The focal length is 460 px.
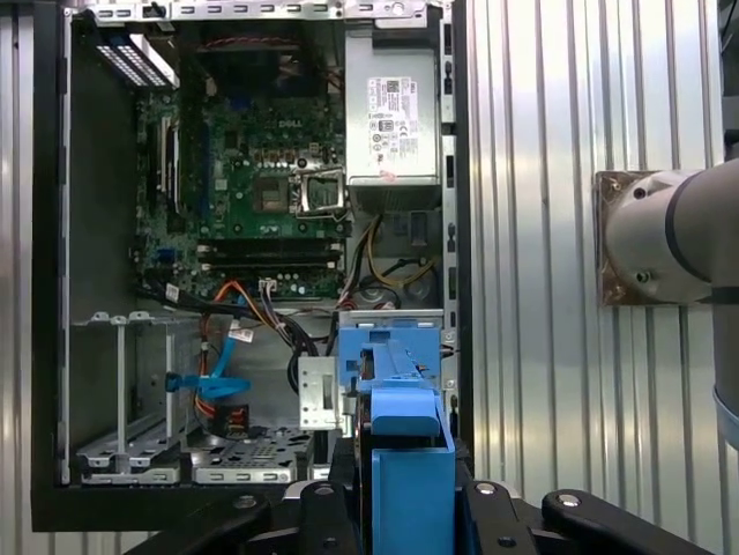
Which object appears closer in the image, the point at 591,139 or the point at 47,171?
the point at 47,171

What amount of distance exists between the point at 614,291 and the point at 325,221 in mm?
346

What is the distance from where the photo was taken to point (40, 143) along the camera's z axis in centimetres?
37.3

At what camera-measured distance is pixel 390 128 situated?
38.7 centimetres

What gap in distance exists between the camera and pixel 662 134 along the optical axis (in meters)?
0.547

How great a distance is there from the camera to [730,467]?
0.533m

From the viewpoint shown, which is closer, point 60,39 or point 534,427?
point 60,39

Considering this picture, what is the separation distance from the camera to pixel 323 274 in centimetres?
52.1

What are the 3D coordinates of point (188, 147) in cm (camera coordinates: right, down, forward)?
(-18.6, -14.1, 47.6)

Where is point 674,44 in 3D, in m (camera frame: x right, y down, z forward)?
(0.374, -0.289, 0.550)

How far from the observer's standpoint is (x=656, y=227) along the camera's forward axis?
458mm

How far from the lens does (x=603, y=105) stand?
1.801ft

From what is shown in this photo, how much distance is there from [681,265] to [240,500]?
0.481 metres

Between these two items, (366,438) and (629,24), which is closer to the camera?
(366,438)

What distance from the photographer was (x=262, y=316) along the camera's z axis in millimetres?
469

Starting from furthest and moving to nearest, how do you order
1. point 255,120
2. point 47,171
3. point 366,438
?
point 255,120
point 47,171
point 366,438

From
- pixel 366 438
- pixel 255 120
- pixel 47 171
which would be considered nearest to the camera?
pixel 366 438

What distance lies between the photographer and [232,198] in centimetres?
52.7

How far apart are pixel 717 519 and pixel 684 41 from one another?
57.2 cm

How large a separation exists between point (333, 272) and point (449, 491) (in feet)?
1.358

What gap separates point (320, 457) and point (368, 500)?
28.4cm

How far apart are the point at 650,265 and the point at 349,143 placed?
34.5 centimetres

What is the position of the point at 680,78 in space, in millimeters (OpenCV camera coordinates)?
(381, -248, 549)
